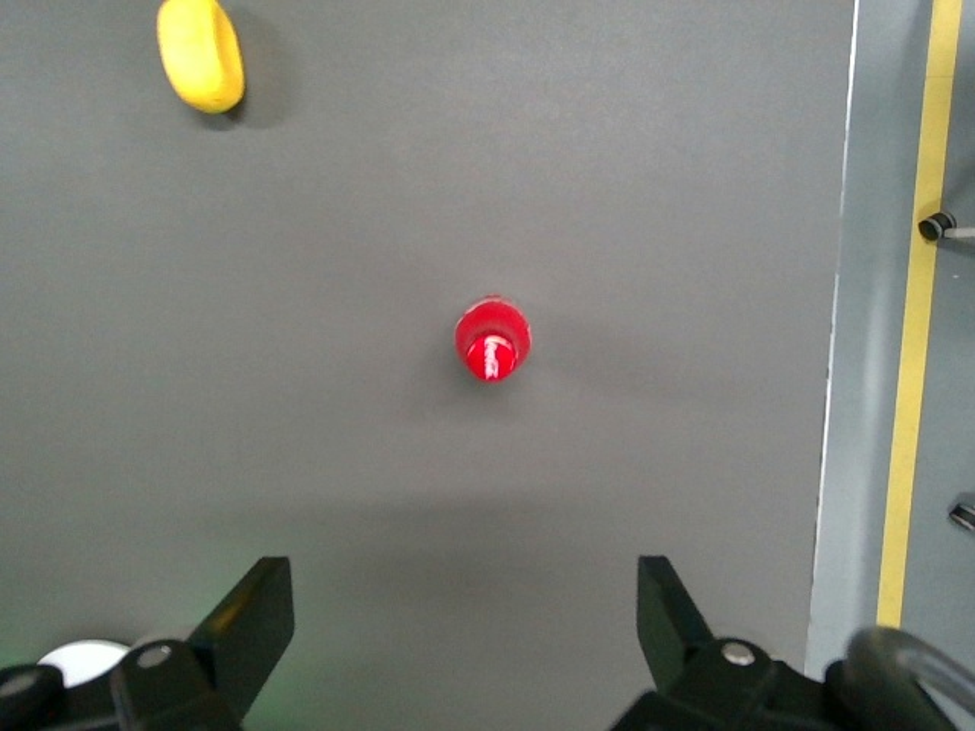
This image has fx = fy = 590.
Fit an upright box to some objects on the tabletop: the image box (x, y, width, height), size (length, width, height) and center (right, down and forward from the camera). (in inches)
red bottle: [456, 295, 76, 87], [1.8, 1.6, 7.4], [0.2, -1.0, 16.2] in

